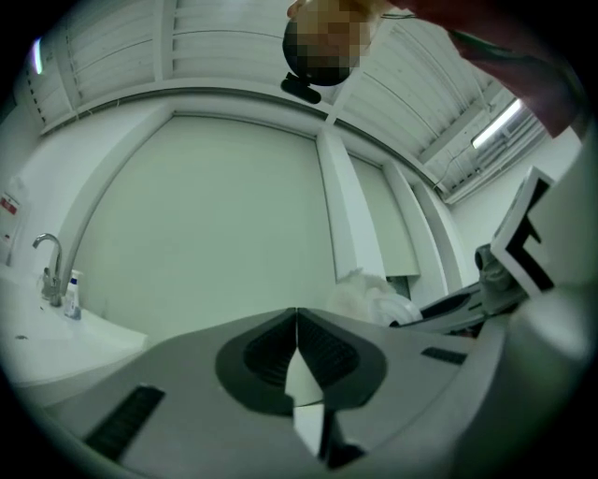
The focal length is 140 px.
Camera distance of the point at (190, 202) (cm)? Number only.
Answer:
58
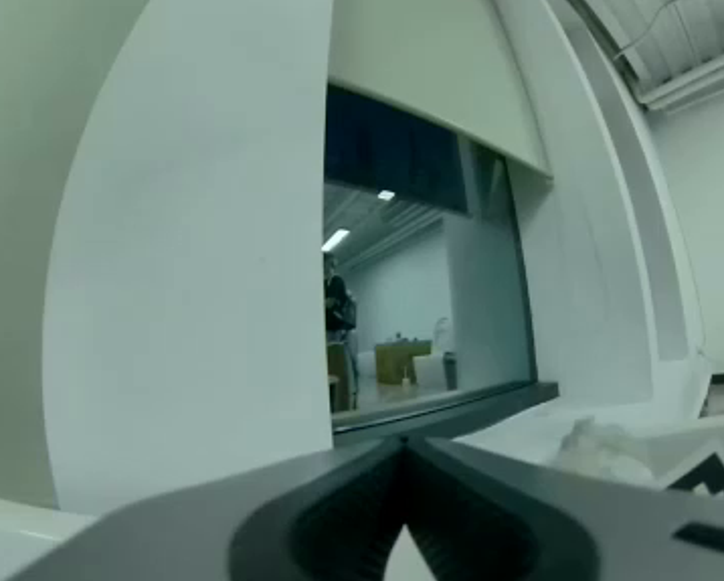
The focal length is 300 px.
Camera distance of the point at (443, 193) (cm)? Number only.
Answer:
107
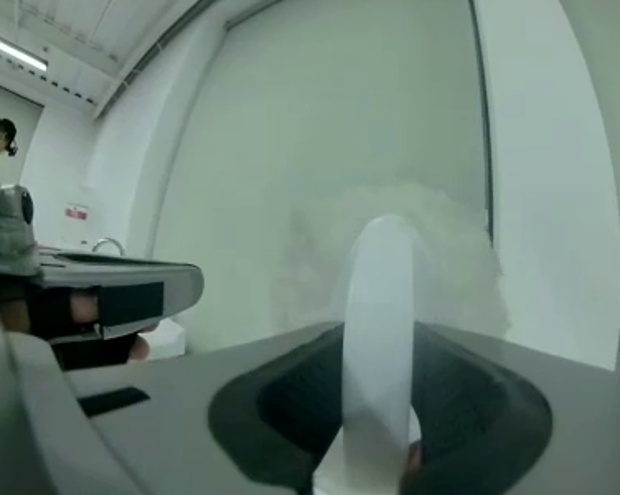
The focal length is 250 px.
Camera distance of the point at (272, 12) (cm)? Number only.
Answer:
105
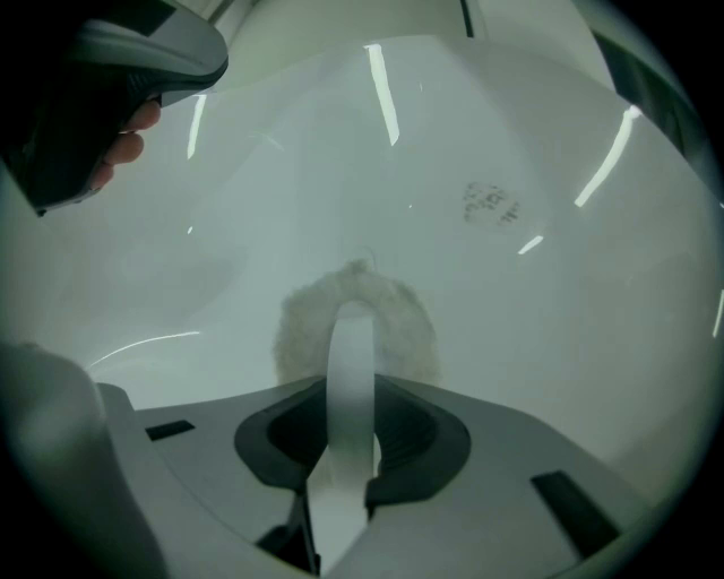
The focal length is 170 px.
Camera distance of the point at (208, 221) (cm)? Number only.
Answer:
18
